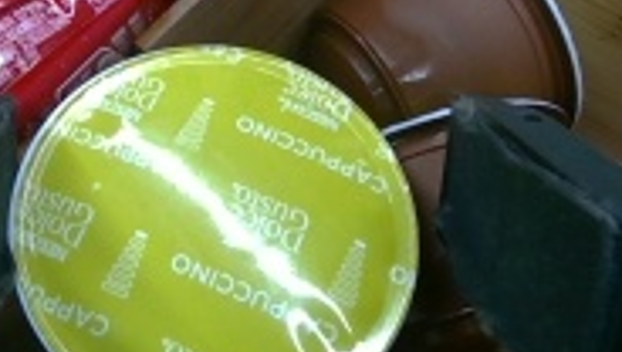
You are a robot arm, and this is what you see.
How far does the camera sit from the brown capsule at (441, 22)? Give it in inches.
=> Roughly 5.1 inches.
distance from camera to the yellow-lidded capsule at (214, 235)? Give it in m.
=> Its depth is about 0.095 metres.
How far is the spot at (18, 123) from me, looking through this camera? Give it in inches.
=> I'd say 4.1 inches.
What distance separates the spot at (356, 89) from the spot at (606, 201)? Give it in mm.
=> roughly 63 millimetres
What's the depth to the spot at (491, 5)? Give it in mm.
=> Roughly 129 millimetres from the viewpoint.
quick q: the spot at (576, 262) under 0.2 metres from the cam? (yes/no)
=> yes
